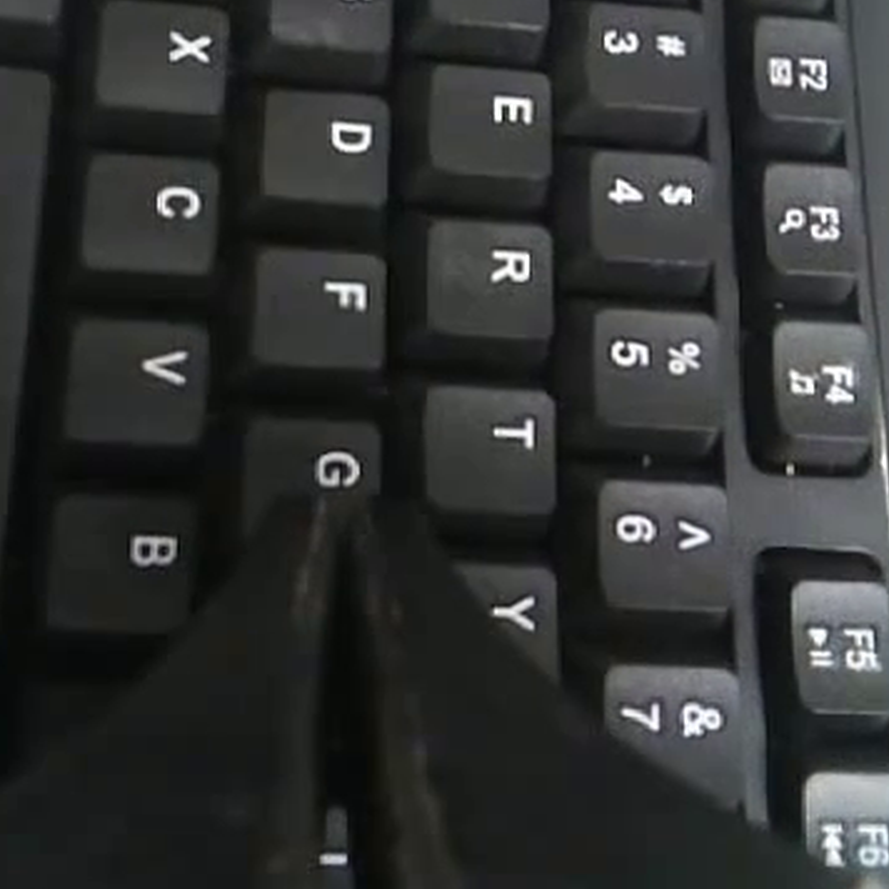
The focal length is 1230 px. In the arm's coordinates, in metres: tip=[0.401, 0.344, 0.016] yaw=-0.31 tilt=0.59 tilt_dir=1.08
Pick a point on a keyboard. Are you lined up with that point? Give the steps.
Keyboard: at (230, 136)
Spot straight below the gripper: (331, 644)
Error right in the picture ≈ -0.012 m
Error up in the picture ≈ 0.056 m
Picture right, in the arm's axes = (cos(yaw), sin(yaw)) = (cos(-0.31), sin(-0.31)) = (0.952, -0.305)
Picture up, in the arm's axes = (-sin(yaw), cos(yaw)) = (0.305, 0.952)
Move = error right · picture right + error up · picture up = -0.012 · (0.952, -0.305) + 0.056 · (0.305, 0.952) = (0.006, 0.057) m
Goal = tip + move = (0.401, 0.344) + (0.006, 0.057) = (0.407, 0.401) m
Distance to move = √(0.006² + 0.057²) = 0.057 m
Lined up (within 0.02 m)? 0.057 ≥ 0.02, so no
